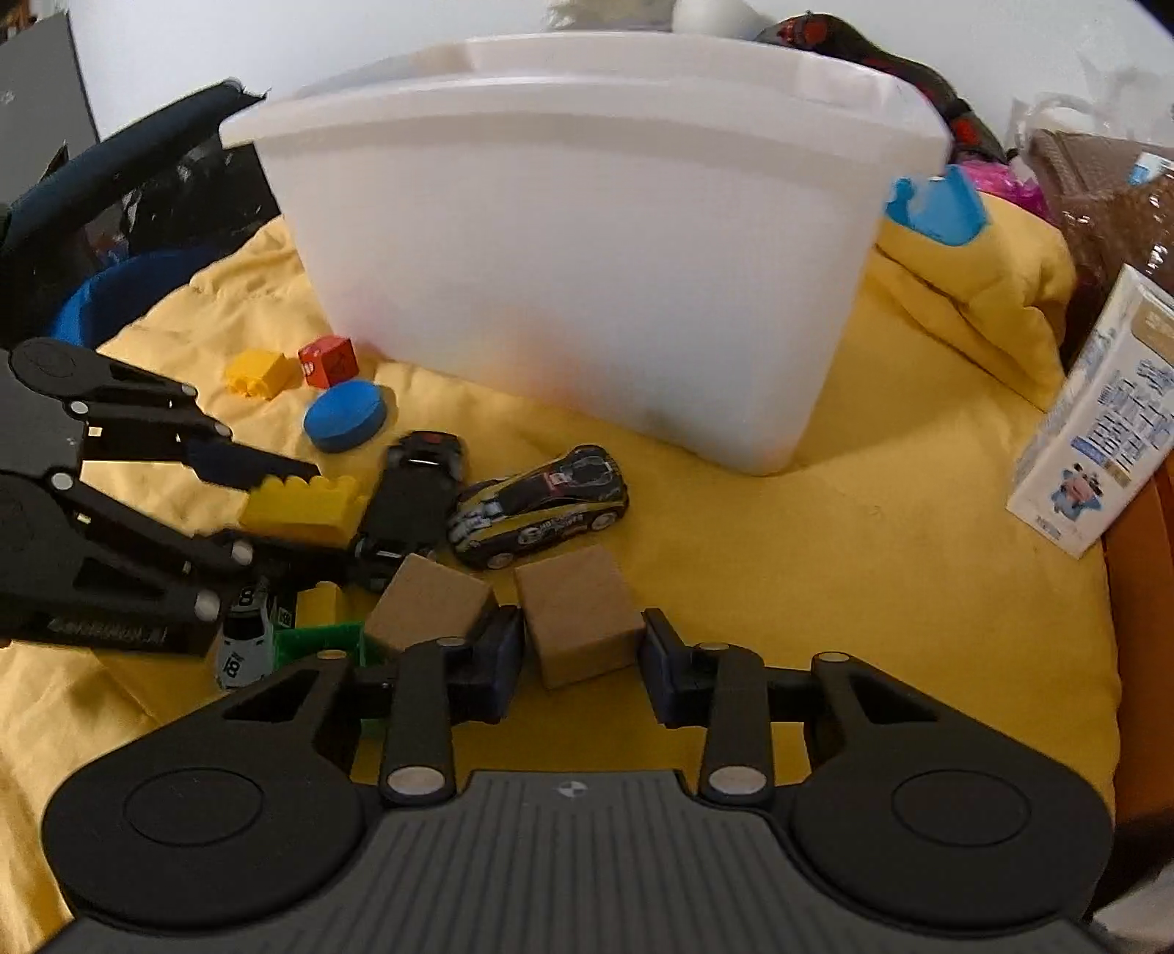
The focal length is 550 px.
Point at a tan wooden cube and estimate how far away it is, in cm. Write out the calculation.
Position in the image: (580, 613)
Edges: (562, 552), (600, 675)
Size in pixels = sqrt((600 - 562)**2 + (675 - 552)**2) = 129 px
Actual size ~ 3.2 cm
Distance from the camera = focal length * actual size / size in pixels = 550 * 3.2 / 129 = 13.6 cm
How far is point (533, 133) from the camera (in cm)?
12.6
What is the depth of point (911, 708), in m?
0.068
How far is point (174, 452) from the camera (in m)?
0.156
